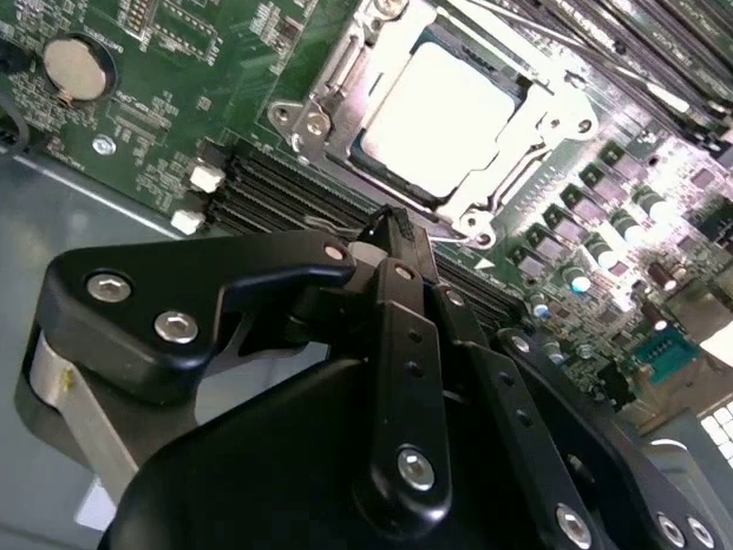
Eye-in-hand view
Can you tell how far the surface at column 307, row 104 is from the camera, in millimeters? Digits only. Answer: 162
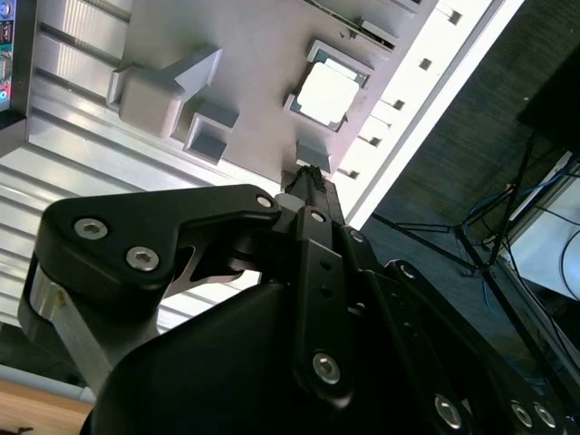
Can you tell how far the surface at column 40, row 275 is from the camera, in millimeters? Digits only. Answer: 78
